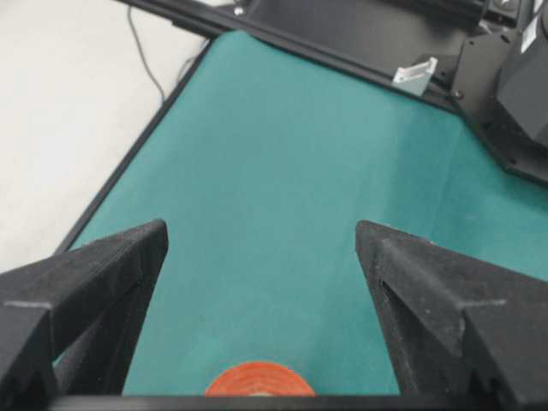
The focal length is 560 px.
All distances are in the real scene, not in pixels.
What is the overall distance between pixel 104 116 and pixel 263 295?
184 millimetres

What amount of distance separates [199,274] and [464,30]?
1.165 feet

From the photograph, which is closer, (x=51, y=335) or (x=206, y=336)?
(x=51, y=335)

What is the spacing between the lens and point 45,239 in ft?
1.19

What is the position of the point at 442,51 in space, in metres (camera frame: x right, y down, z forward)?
(0.159, -0.150, 0.516)

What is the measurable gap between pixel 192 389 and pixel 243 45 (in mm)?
292

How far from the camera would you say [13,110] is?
1.347 feet

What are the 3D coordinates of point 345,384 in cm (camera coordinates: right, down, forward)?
(4.6, 10.6, 34.3)

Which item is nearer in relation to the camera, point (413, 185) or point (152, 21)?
point (413, 185)

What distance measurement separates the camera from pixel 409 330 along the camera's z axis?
12.4cm

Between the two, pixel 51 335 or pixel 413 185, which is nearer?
pixel 51 335

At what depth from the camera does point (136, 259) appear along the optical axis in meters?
0.13

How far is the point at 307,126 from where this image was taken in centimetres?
44.9

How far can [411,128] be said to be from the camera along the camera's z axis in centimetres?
46.6

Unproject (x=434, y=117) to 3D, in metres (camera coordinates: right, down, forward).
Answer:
(0.140, -0.081, 0.474)

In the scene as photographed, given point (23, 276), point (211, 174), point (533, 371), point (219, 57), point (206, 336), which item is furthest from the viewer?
point (219, 57)

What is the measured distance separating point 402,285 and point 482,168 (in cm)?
37.4

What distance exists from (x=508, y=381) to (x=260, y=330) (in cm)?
28.3

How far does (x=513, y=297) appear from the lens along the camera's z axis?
90mm

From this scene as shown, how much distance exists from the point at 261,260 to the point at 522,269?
194 millimetres

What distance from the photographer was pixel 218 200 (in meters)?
0.40

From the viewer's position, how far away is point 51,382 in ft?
0.31

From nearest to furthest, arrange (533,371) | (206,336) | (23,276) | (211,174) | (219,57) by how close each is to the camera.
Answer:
(533,371) < (23,276) < (206,336) < (211,174) < (219,57)
